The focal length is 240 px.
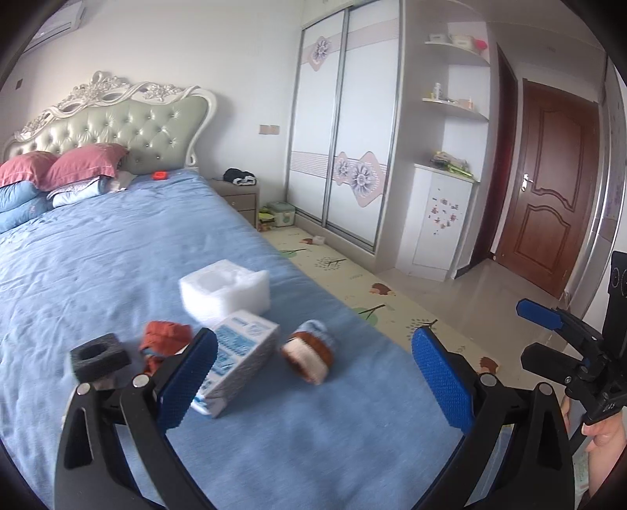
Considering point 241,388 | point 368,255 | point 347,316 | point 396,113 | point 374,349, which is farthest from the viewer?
point 368,255

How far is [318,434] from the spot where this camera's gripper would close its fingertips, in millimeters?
108

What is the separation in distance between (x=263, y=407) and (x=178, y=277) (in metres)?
0.269

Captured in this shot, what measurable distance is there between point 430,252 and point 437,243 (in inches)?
3.13

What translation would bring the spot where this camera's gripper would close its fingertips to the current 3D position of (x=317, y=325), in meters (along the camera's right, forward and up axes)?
(0.002, 0.104, -0.027)

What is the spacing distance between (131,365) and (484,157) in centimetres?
185.1

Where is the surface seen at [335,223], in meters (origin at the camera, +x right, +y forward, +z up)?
(0.155, 1.844, 0.301)

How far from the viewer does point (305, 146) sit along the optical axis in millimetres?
1935

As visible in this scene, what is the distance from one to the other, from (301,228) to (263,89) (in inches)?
53.51

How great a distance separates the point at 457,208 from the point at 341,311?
4.485ft

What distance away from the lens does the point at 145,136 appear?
128.8 cm

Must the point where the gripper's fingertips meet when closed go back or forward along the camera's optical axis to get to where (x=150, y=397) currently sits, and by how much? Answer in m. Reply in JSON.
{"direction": "back", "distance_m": 0.073}

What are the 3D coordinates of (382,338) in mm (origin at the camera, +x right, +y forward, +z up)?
(85, 284, -95)

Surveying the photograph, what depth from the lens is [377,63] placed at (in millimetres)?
1128

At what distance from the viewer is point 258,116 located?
183.5 cm

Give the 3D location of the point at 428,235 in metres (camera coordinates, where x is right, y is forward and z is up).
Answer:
(0.737, 1.443, 0.177)

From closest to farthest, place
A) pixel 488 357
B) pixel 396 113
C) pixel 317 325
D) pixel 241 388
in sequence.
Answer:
pixel 241 388 < pixel 317 325 < pixel 488 357 < pixel 396 113

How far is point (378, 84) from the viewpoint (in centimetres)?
119.1

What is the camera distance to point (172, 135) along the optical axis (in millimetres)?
1412

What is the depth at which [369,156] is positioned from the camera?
1.422 metres

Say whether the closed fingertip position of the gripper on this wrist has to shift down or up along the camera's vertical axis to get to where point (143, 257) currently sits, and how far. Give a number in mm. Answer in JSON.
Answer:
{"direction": "up", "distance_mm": 45}

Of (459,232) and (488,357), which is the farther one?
(459,232)

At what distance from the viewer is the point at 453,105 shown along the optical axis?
1.073 metres

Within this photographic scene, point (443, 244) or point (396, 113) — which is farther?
point (443, 244)

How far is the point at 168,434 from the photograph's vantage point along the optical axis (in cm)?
13.2

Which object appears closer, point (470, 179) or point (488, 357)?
point (488, 357)

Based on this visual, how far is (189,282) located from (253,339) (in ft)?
0.369
